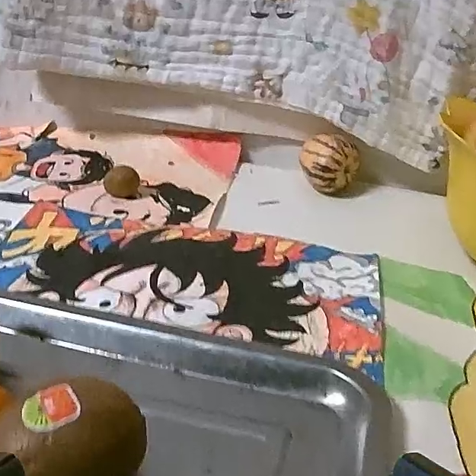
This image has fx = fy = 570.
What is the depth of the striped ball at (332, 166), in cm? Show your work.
Actual size ≈ 5.3 cm
Endpoints: (317, 135), (344, 189)
Size in pixels = sqrt((344 - 317)^2 + (189 - 135)^2) = 60 px
Distance = focal length * actual size / size in pixels = 570 * 5.3 / 60 = 50.4 cm
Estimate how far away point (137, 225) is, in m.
0.42
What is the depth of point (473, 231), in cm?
37.2
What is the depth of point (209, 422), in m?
0.26
